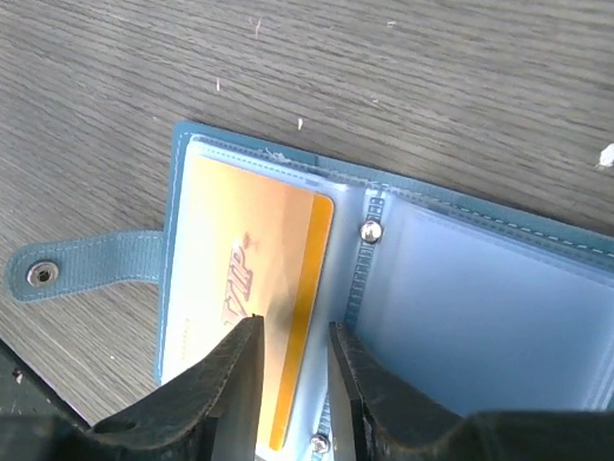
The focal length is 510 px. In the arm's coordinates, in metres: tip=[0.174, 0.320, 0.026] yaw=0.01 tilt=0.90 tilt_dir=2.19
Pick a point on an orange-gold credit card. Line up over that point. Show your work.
Orange-gold credit card: at (246, 275)
Going straight down, the gripper lands at: (294, 332)
Error right in the image ≈ -0.018 m
Error up in the image ≈ 0.016 m
Image right, in the arm's axes = (cos(yaw), sin(yaw)) = (cos(0.01), sin(0.01)) = (1.000, 0.010)
Image up, in the arm's axes = (-sin(yaw), cos(yaw)) = (-0.010, 1.000)
Move = error right × image right + error up × image up = -0.018 × (1.000, 0.010) + 0.016 × (-0.010, 1.000) = (-0.018, 0.016) m
Goal = tip + move = (0.174, 0.320) + (-0.018, 0.016) = (0.156, 0.336) m
Length of the move = √((-0.018)² + 0.016²) = 0.024 m
Lined up before moving (within 0.02 m)? 0.024 ≥ 0.02, so no
